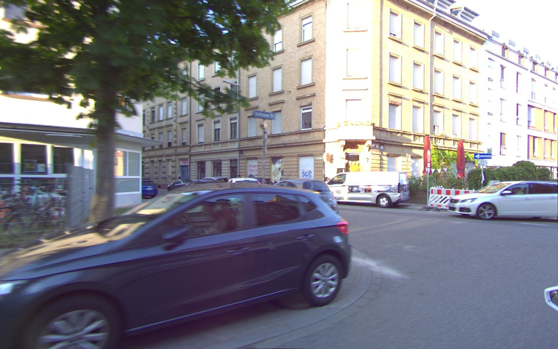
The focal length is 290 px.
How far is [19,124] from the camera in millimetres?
10457

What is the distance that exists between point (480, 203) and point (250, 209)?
1096 cm

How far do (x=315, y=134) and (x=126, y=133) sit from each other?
13512mm

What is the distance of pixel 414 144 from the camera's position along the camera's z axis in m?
23.9

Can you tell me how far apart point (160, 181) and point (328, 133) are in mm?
24675

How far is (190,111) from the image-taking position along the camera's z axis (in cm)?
3290

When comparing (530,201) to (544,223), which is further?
(530,201)

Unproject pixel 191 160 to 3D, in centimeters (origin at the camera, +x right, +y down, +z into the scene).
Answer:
(-1033, -179, 3284)

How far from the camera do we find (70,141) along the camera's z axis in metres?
12.0

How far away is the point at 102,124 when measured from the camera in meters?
4.22

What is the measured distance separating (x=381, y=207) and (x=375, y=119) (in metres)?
9.62

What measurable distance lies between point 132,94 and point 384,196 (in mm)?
13648

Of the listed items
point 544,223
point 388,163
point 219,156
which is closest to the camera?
point 544,223

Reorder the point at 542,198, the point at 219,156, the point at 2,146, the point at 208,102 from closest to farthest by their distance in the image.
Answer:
1. the point at 208,102
2. the point at 542,198
3. the point at 2,146
4. the point at 219,156

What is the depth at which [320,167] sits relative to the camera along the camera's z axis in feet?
72.3

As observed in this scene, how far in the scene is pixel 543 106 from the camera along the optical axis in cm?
3762

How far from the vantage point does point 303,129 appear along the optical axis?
75.3 ft

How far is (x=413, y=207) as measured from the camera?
14.6 m

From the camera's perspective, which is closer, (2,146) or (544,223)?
(544,223)

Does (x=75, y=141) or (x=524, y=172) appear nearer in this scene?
(x=75, y=141)

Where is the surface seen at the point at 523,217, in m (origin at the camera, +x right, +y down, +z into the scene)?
(9.26, 1.49, 10.92)

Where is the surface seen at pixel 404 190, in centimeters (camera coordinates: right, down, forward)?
(671, 74, 1550)

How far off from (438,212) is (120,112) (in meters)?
12.2
